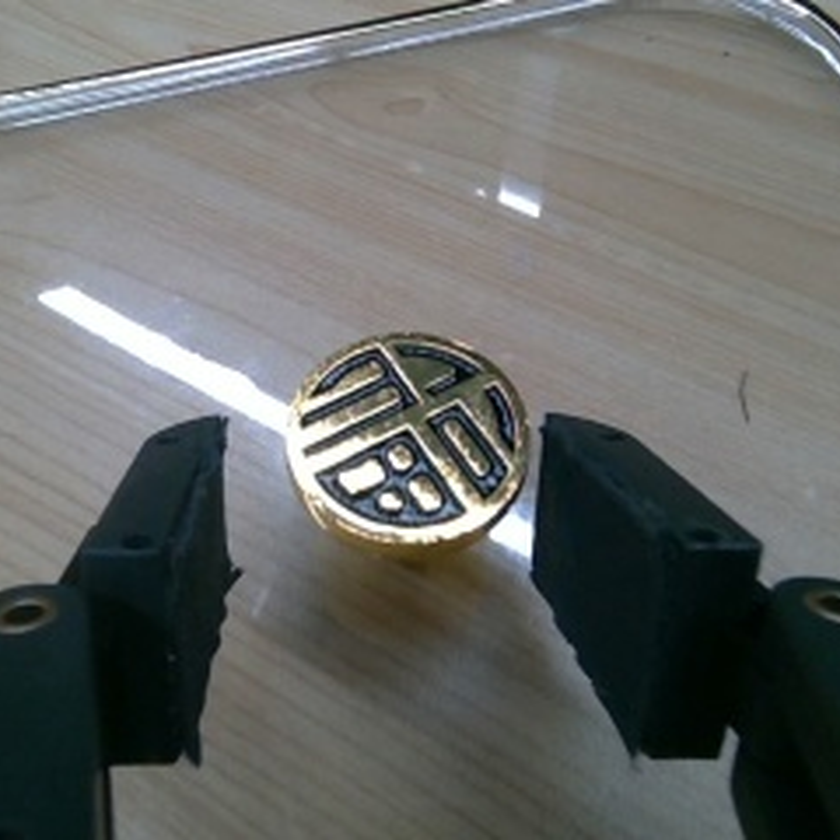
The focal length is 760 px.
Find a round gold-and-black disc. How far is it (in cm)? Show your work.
Pixel: (407, 435)
Edges: (288, 444), (526, 444)
Apparent size = 526 - 288 = 238 px
Actual size ≈ 3.2 cm
Distance from the camera = focal length × actual size / apparent size = 760 × 3.2 / 238 = 10.2 cm
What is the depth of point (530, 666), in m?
0.114
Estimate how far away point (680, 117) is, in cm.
17.2
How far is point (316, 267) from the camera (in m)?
0.157
